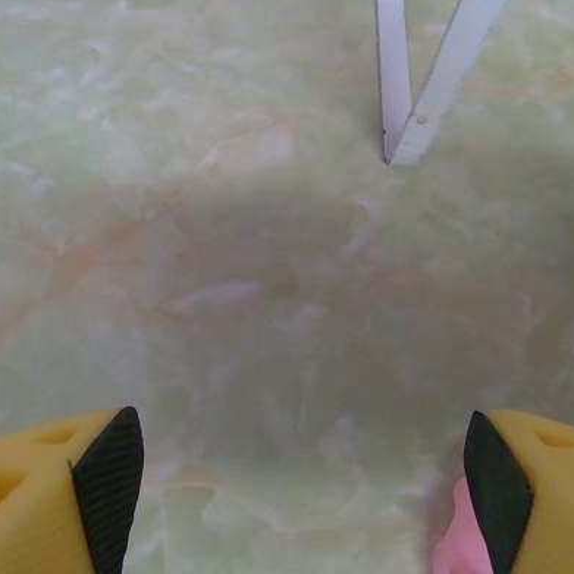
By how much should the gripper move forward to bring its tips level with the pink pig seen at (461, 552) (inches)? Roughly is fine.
1in.
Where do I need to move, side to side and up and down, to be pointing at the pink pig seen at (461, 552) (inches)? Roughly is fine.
Right: 2in and down: 3in.
